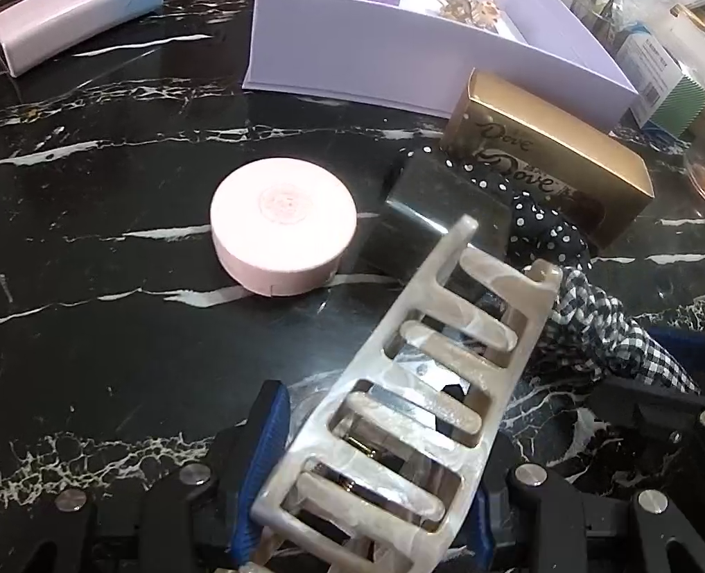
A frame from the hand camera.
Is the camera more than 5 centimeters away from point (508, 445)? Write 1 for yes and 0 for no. 1
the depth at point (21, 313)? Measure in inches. 4.9 inches.
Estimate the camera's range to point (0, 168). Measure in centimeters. 15.0 centimeters.
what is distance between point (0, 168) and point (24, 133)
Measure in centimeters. 2.5 centimeters.
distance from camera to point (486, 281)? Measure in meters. 0.086 meters.
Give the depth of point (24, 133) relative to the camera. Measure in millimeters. 163 millimeters.
